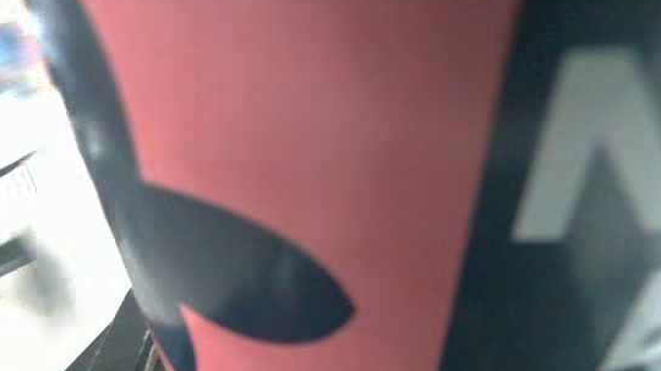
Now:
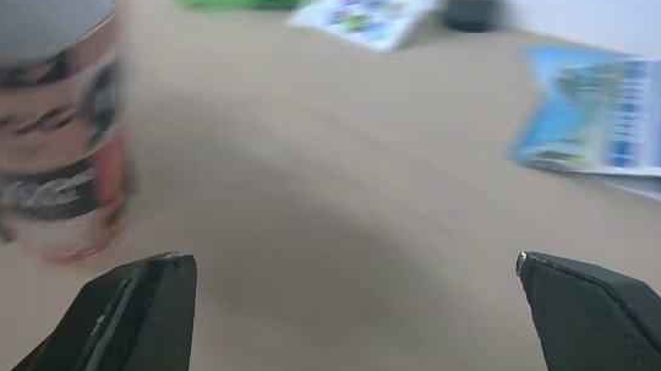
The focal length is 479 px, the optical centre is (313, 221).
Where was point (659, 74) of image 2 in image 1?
out of view
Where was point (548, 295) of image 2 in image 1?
on the gripper
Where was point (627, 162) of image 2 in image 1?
out of view
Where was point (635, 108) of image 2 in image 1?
out of view
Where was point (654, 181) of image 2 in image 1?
out of view
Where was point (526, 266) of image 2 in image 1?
on the gripper
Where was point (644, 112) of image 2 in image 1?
out of view
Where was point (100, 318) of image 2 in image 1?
on the gripper
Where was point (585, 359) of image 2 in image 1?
on the gripper
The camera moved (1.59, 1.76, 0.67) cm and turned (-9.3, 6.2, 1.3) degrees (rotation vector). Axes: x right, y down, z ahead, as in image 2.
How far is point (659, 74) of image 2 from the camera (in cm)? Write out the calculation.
Match in image 1: out of view, so can't triangulate
Depth: about 35.4 cm
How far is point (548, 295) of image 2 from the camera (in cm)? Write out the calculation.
Match in image 1: it moves with the camera, so can't triangulate
Depth: about 9.1 cm
